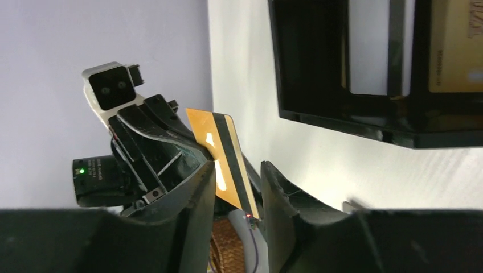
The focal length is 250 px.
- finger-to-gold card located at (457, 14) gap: 173 mm
